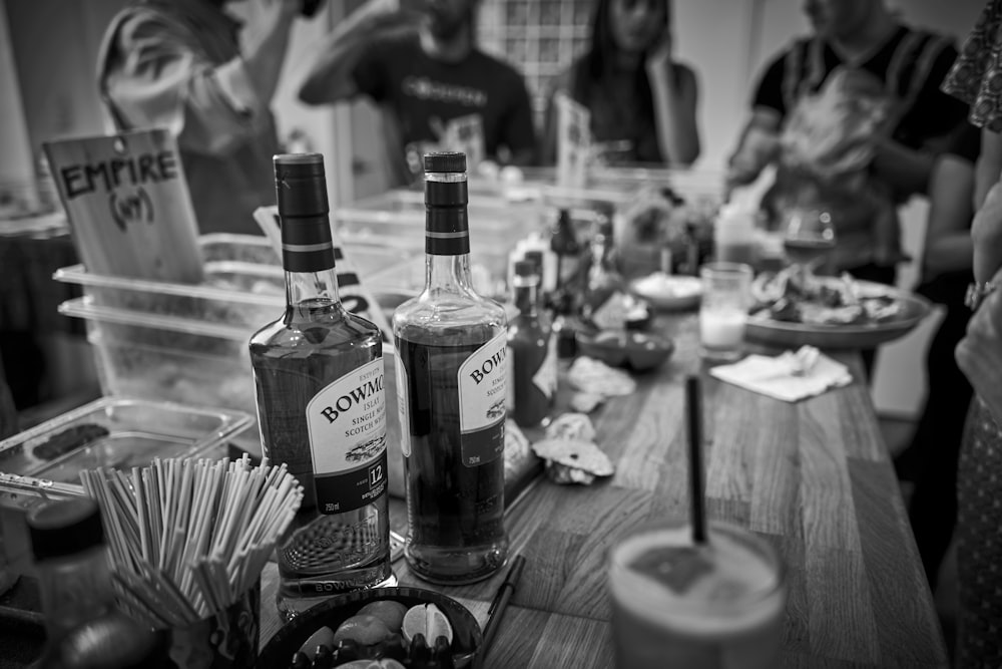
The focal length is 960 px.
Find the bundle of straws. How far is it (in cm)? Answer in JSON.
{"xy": [190, 533], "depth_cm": 59.6}
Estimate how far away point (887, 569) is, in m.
0.758
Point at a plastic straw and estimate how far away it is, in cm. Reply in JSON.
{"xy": [695, 459], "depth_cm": 52.0}
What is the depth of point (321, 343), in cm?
66.9
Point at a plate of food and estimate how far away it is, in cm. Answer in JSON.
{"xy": [829, 311], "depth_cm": 131.0}
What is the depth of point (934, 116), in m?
1.844
